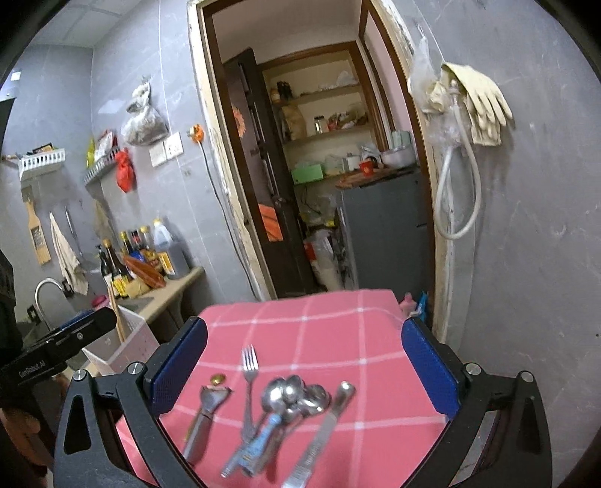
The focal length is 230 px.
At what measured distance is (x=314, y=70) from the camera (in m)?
1.602

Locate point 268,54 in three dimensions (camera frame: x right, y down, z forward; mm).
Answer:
(-303, -1767, 1485)

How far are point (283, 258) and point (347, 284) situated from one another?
0.575m

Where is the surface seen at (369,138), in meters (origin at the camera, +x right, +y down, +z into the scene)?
(0.587, -0.999, 1.793)

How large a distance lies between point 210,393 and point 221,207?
2.103 feet

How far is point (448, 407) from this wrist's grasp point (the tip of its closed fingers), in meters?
0.091

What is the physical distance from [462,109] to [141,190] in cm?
118.5

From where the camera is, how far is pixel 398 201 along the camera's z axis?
1.035 meters

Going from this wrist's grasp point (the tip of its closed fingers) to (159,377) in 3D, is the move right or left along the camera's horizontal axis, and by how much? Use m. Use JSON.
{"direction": "left", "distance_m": 0.049}

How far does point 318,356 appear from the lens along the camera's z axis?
324 mm

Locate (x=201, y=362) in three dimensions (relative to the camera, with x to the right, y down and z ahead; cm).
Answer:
(-19.0, 20.7, 37.5)

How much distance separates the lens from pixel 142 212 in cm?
84.5

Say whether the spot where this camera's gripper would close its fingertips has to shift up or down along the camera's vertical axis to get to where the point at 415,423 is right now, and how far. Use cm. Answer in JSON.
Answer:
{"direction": "down", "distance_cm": 14.6}

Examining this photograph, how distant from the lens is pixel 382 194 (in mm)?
1029

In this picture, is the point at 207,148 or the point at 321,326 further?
the point at 207,148

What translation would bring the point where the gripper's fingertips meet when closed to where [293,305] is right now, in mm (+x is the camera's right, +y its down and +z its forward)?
(-19, 70, 333)

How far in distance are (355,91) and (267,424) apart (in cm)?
220.3

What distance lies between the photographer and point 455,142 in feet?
1.519

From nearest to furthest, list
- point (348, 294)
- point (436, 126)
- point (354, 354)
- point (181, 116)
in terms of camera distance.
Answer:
point (354, 354), point (348, 294), point (436, 126), point (181, 116)

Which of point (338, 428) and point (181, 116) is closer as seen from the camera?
point (338, 428)

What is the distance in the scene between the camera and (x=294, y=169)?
181.0 centimetres

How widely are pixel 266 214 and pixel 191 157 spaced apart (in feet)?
2.913

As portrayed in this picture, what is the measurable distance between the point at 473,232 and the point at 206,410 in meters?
0.886

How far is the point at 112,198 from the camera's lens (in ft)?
2.779

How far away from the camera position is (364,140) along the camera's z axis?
180.7 centimetres

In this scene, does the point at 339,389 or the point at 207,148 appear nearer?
the point at 339,389

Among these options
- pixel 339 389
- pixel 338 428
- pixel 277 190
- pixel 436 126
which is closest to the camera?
pixel 338 428
